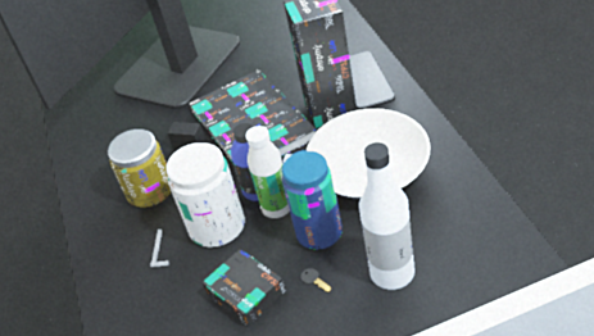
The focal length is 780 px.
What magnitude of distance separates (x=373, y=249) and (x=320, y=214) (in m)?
0.099

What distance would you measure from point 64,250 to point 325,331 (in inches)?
57.87

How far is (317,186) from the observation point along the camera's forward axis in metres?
1.023

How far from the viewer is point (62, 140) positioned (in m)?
1.379

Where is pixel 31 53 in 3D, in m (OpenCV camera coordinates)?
(-0.391, -0.169, 1.144)

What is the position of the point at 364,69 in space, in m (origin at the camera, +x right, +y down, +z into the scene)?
(0.120, -0.173, 1.365)

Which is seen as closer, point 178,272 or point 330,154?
point 178,272

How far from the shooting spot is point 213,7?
1.605m

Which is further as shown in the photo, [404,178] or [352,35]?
[352,35]

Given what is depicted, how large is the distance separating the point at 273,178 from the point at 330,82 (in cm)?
21.4

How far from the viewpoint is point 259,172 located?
109.8cm

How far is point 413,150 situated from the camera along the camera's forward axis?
1190 mm

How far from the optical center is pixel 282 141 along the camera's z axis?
1253 millimetres

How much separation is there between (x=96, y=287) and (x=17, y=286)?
4.009 feet

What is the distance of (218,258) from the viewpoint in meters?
1.129

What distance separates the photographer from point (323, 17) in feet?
3.767
